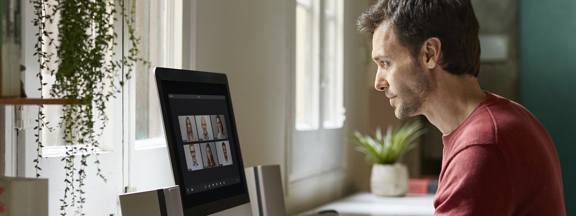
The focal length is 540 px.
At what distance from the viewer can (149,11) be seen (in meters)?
1.81

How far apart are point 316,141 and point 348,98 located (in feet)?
2.31

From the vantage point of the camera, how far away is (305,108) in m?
3.37

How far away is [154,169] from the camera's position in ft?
6.08

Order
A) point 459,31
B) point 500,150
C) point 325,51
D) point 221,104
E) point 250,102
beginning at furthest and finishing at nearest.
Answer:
point 325,51 → point 250,102 → point 221,104 → point 459,31 → point 500,150

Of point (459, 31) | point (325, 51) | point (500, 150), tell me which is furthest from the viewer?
point (325, 51)

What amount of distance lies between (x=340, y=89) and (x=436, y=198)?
2709 mm

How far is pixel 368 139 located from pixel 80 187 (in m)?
2.51

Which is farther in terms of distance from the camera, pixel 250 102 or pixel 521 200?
pixel 250 102

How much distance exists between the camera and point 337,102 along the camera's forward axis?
3.86 m

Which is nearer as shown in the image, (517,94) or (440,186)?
(440,186)

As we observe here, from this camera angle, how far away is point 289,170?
2931 millimetres

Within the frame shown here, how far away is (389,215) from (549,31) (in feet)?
7.85

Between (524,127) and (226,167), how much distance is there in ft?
2.83

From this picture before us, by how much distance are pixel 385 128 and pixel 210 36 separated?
2.46 meters

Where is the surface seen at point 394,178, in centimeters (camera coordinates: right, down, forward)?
(70, 46, 355)

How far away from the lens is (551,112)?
4.29 m

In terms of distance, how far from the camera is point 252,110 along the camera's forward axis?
2.43 m

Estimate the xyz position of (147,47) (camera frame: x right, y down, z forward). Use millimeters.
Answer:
(-476, -204, 1814)

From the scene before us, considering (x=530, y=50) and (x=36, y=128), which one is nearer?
(x=36, y=128)

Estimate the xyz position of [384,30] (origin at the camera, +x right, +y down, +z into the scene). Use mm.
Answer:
(270, -215, 1505)

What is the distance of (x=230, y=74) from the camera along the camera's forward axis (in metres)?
2.23

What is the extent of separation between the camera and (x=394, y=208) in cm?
308
